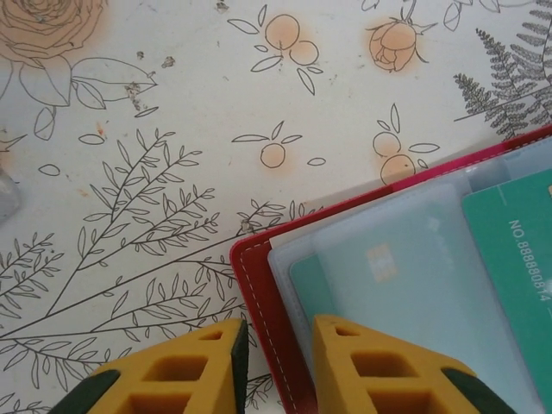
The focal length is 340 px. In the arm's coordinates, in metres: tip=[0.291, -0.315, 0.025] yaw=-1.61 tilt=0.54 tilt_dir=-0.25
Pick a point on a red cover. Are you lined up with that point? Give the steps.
Red cover: pixel (250, 252)
Where the gripper would land: (274, 321)
Error right in the picture ~ -0.008 m
Error up in the picture ~ 0.022 m
Picture right, in the arm's axes = (cos(yaw), sin(yaw)) = (cos(-1.61), sin(-1.61)) = (-0.039, -0.999)
Picture up, in the arm's axes = (-sin(yaw), cos(yaw)) = (0.999, -0.039)
Move = error right * picture right + error up * picture up = -0.008 * (-0.039, -0.999) + 0.022 * (0.999, -0.039) = (0.022, 0.007) m
Target = tip + move = (0.291, -0.315) + (0.022, 0.007) = (0.313, -0.308) m
Length of the move = sqrt(0.022**2 + 0.007**2) = 0.023 m
Lined up (within 0.02 m)? 0.023 >= 0.02, so no
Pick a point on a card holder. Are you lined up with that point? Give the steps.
Card holder: pixel (340, 269)
Where the gripper would land: (274, 321)
Error right in the picture ~ 0.018 m
Error up in the picture ~ 0.017 m
Picture right, in the arm's axes = (cos(yaw), sin(yaw)) = (cos(-1.61), sin(-1.61)) = (-0.039, -0.999)
Picture up, in the arm's axes = (-sin(yaw), cos(yaw)) = (0.999, -0.039)
Move = error right * picture right + error up * picture up = 0.018 * (-0.039, -0.999) + 0.017 * (0.999, -0.039) = (0.016, -0.019) m
Target = tip + move = (0.291, -0.315) + (0.016, -0.019) = (0.307, -0.334) m
Length of the move = sqrt(0.016**2 + (-0.019)**2) = 0.025 m
Lined up (within 0.02 m)? 0.025 >= 0.02, so no
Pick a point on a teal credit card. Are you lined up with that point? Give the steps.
Teal credit card: pixel (509, 215)
Where the gripper would land: (274, 321)
Error right in the picture ~ 0.073 m
Error up in the picture ~ 0.032 m
Picture right, in the arm's axes = (cos(yaw), sin(yaw)) = (cos(-1.61), sin(-1.61)) = (-0.039, -0.999)
Picture up, in the arm's axes = (-sin(yaw), cos(yaw)) = (0.999, -0.039)
Move = error right * picture right + error up * picture up = 0.073 * (-0.039, -0.999) + 0.032 * (0.999, -0.039) = (0.029, -0.074) m
Target = tip + move = (0.291, -0.315) + (0.029, -0.074) = (0.320, -0.389) m
Length of the move = sqrt(0.029**2 + (-0.074)**2) = 0.079 m
Lined up (within 0.02 m)? 0.079 >= 0.02, so no
